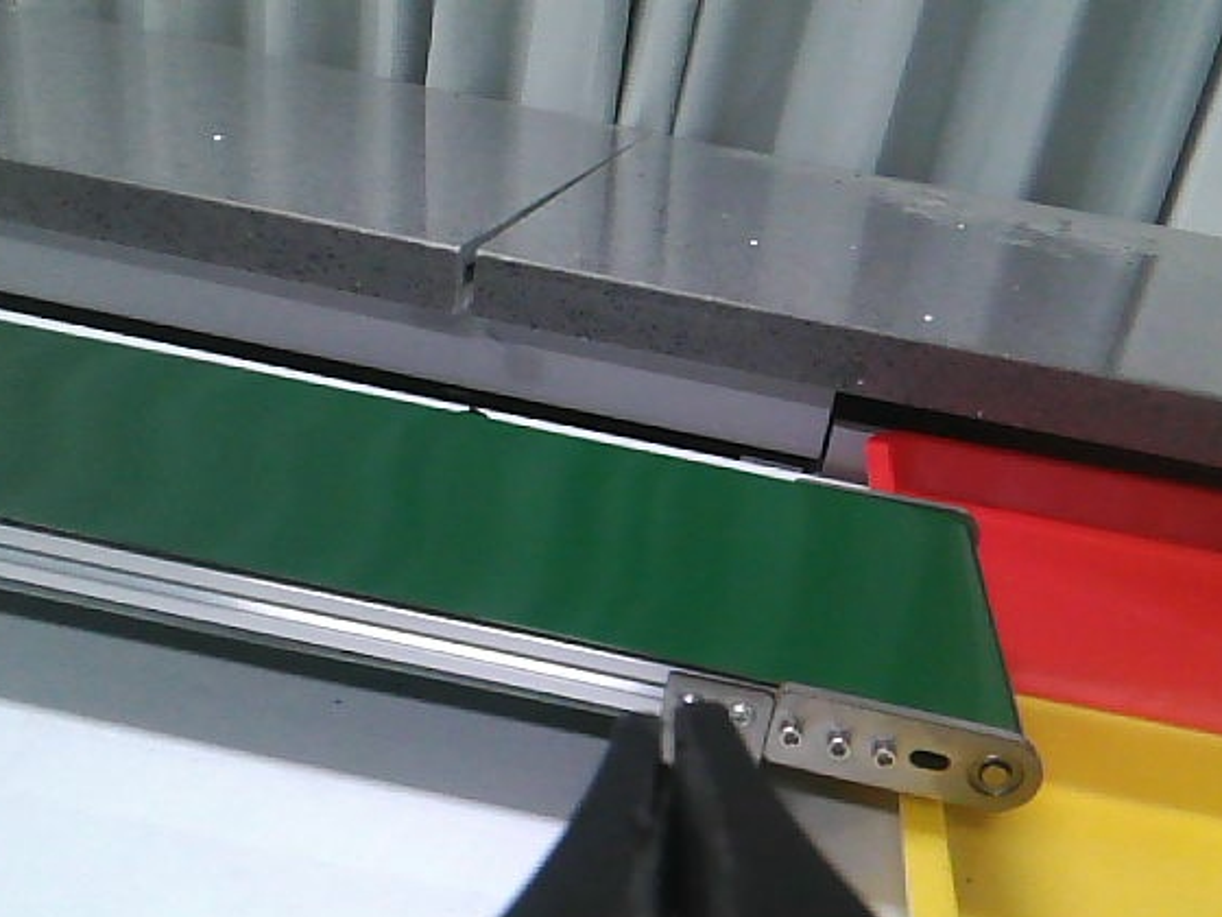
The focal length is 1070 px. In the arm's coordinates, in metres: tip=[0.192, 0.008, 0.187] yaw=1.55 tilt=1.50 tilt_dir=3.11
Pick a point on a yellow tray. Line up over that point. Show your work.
Yellow tray: at (1172, 896)
Where the gripper would land: below the image
Offset right in the image ~ 0.194 m
Offset up in the image ~ 0.185 m
Image right, in the arm's axes = (cos(yaw), sin(yaw)) = (cos(1.55), sin(1.55)) = (0.021, 1.000)
Image up, in the arm's axes = (-sin(yaw), cos(yaw)) = (-1.000, 0.021)
Move = offset right * image right + offset up * image up = 0.194 * (0.021, 1.000) + 0.185 * (-1.000, 0.021) = (-0.181, 0.198) m
Target = tip + move = (0.192, 0.008) + (-0.181, 0.198) = (0.011, 0.206) m
Distance to move = sqrt((-0.181)**2 + 0.198**2) = 0.268 m
Lined up before the move (within 0.02 m)? 0.268 >= 0.02, so no
